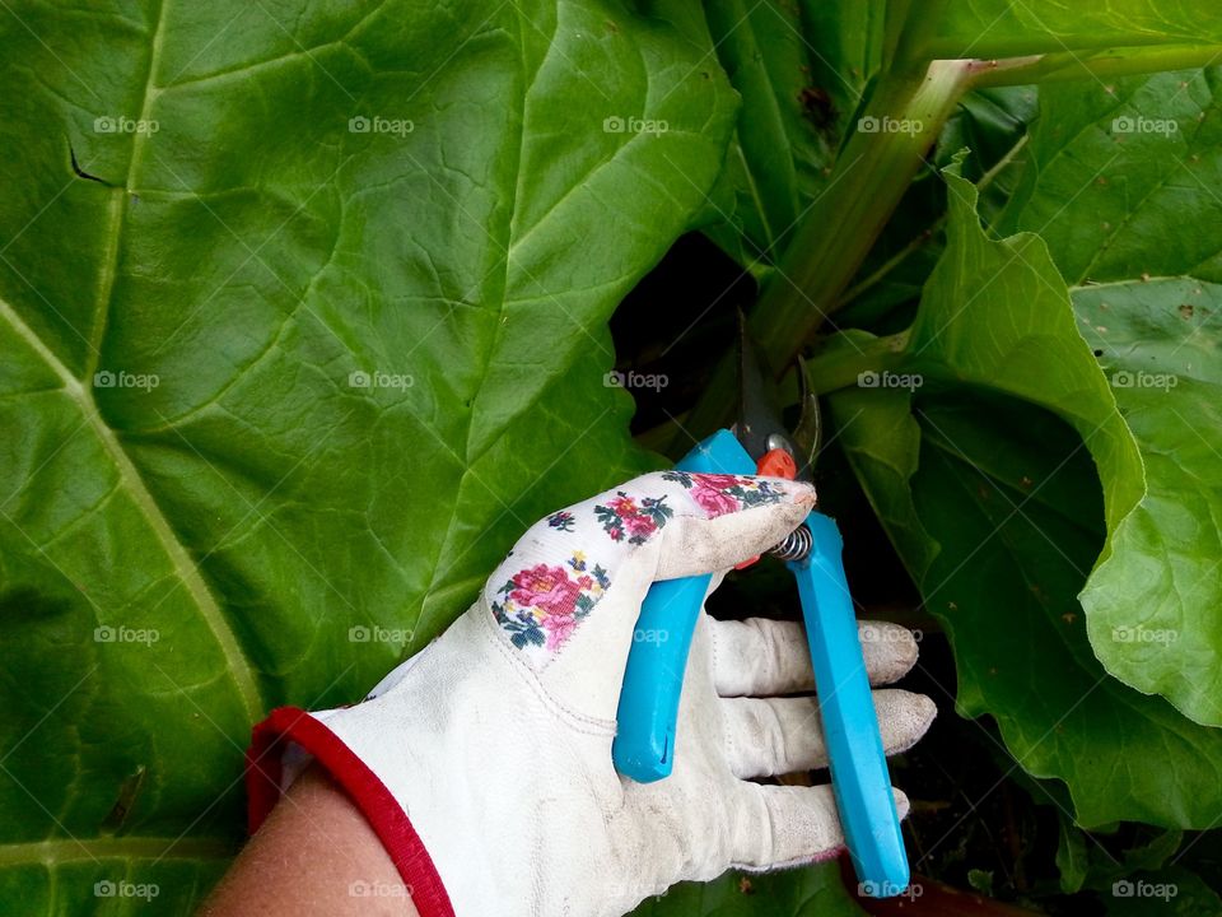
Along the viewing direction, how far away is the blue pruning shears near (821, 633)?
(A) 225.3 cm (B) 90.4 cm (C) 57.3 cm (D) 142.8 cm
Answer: C
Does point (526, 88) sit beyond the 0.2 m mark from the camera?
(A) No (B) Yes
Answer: B
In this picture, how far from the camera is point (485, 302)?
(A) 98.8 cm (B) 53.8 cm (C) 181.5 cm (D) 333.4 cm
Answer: B
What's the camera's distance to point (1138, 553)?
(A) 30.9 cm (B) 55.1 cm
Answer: B
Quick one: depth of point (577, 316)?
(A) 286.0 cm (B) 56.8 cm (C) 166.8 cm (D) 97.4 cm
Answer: B
